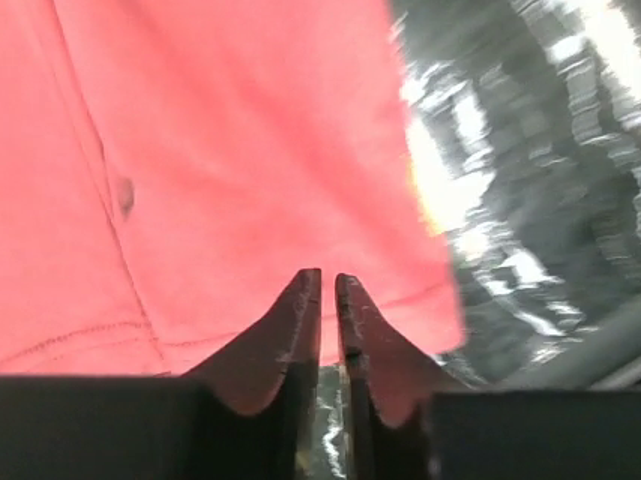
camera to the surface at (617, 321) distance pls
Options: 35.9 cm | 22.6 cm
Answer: 22.6 cm
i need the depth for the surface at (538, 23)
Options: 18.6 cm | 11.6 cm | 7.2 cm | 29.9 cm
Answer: 18.6 cm
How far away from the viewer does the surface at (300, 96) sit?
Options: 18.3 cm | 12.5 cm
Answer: 18.3 cm
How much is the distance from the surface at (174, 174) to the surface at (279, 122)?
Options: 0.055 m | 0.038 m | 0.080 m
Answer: 0.038 m
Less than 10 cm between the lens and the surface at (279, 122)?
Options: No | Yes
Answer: No
